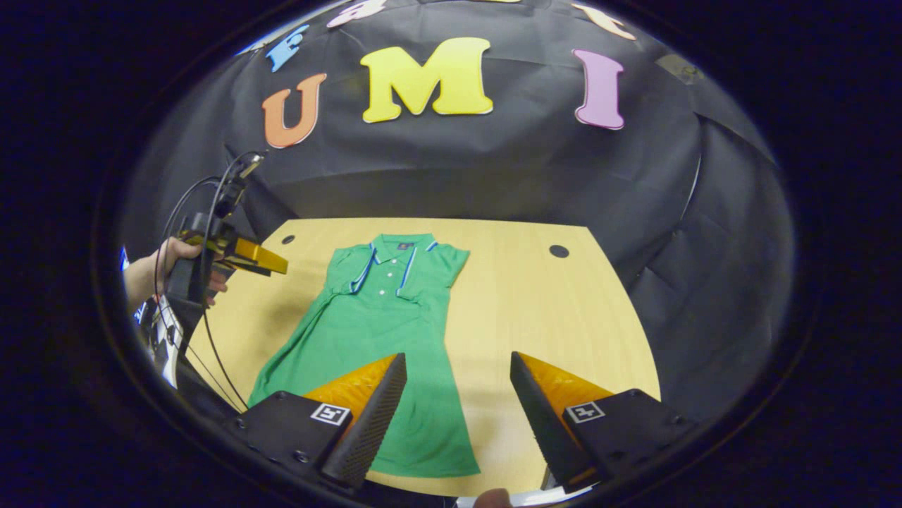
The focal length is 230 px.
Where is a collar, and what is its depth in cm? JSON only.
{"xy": [386, 252], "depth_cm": 54.9}
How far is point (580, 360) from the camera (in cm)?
29.4
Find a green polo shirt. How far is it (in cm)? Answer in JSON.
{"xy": [374, 318], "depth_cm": 38.7}
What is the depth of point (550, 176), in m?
0.543
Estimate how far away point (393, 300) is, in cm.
42.5
